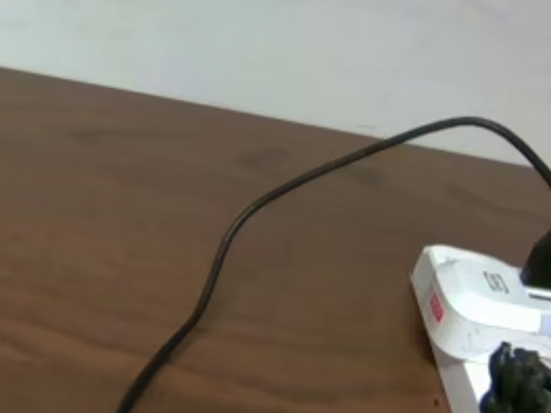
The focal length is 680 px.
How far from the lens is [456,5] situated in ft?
1.87

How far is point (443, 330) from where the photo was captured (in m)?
0.36

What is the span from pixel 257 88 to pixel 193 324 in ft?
0.96

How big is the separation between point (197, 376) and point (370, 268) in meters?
0.16

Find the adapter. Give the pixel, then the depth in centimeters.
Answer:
(499, 301), 34.6 centimeters

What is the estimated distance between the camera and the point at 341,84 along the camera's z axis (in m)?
0.60

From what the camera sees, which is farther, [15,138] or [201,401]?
[15,138]

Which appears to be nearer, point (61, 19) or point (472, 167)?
point (61, 19)

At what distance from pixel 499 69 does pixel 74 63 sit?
358 mm

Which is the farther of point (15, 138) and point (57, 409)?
point (15, 138)

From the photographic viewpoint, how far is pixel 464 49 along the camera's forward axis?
58.7 centimetres

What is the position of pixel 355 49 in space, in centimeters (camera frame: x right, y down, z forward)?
(6.3, -13.1, 58.6)

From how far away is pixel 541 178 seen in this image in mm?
629

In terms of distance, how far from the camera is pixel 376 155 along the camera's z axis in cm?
60.2

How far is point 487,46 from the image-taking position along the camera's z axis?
0.59m

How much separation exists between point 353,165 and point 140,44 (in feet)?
0.69

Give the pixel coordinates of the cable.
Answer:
(176, 347)

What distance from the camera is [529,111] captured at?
61.5 centimetres

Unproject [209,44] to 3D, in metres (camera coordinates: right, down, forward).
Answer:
(-0.058, -0.139, 0.584)
